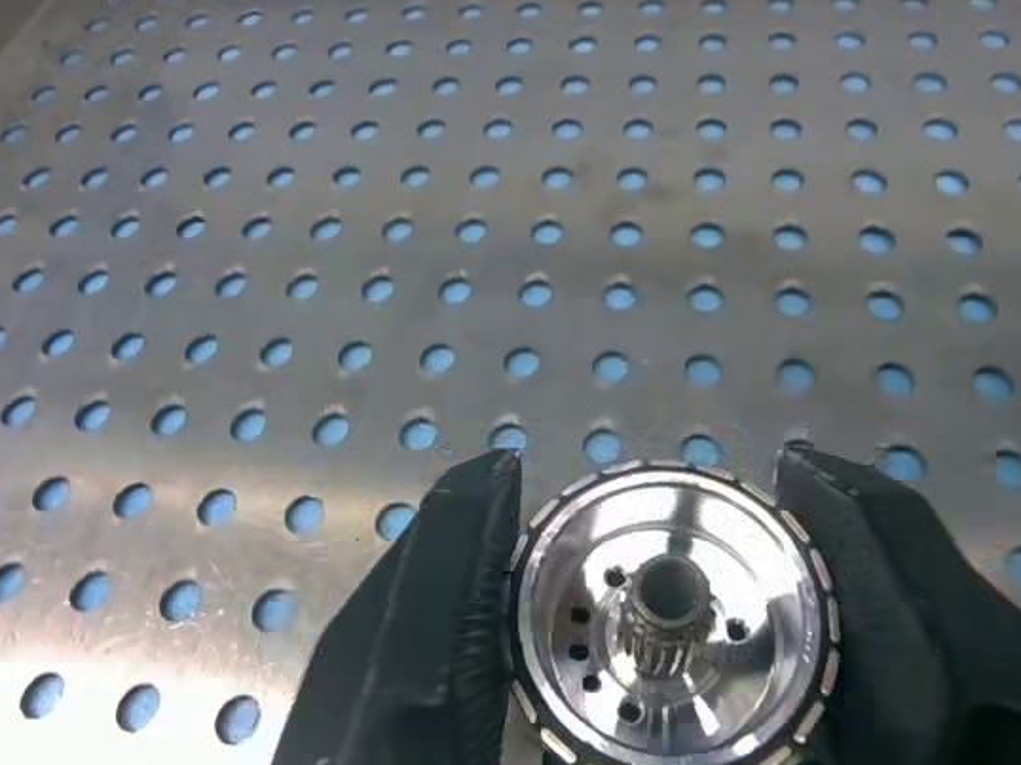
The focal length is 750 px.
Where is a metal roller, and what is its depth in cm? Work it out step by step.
Location: (668, 642)
Endpoints: (513, 636), (841, 636)
Span in pixels = 841 - 513 = 328 px
Physical span: about 3.6 cm
Distance = focal length * physical span / span in pixels = 750 * 3.6 / 328 = 8.2 cm
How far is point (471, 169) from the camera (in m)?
0.17
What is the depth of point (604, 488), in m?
0.09
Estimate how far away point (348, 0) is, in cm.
21.9
